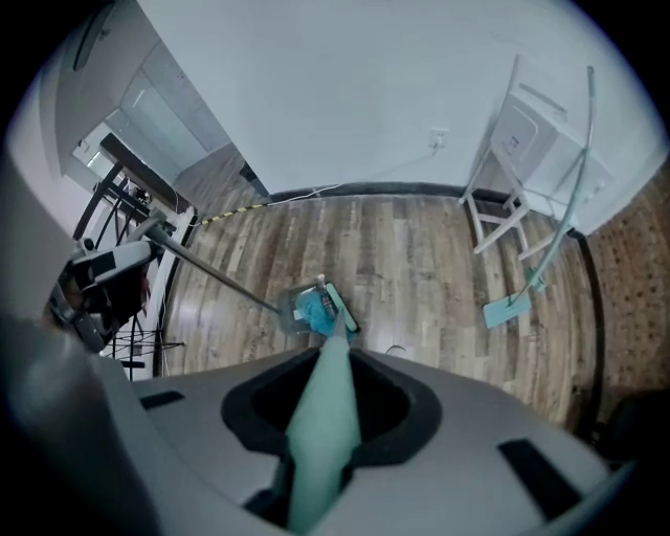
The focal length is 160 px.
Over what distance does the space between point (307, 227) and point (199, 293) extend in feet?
3.216

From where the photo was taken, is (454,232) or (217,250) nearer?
(454,232)

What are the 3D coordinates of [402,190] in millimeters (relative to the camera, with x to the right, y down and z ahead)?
(407, -495, 874)

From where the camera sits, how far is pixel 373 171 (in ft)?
2.584

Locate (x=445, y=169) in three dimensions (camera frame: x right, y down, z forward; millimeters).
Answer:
(591, -549, 671)

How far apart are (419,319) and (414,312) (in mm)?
41

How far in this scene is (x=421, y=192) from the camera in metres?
0.854

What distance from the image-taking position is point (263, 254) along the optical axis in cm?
96.1

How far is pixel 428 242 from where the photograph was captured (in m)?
0.769

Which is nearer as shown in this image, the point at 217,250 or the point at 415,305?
the point at 415,305

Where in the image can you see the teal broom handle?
(327, 403)

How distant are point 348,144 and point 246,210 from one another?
0.961 metres

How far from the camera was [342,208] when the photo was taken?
95.4cm

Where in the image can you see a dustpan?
(289, 315)

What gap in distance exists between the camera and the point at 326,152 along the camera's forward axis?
0.712m

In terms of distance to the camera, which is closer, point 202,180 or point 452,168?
point 452,168

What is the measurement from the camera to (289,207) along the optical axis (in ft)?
3.471

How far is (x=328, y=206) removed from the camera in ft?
3.235

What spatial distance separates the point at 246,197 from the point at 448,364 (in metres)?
1.843
